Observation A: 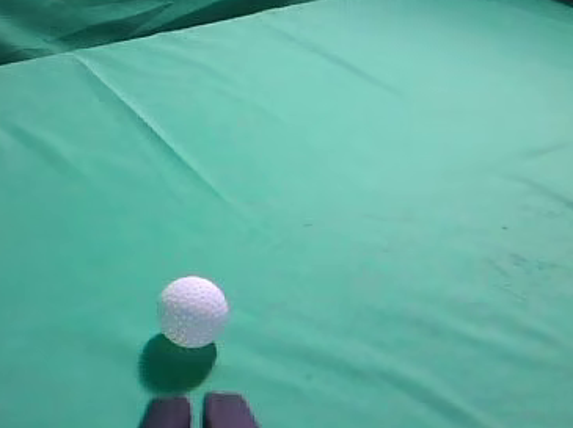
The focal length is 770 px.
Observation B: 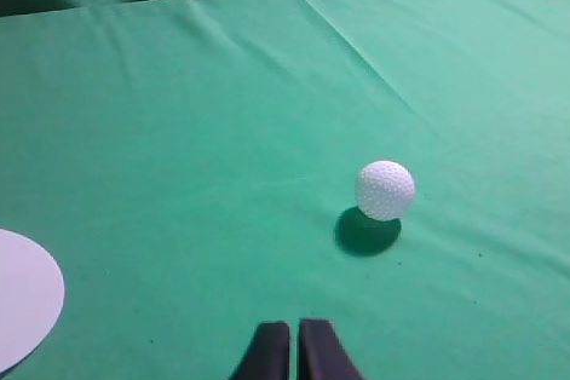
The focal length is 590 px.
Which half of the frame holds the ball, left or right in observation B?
right
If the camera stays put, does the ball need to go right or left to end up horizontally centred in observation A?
right
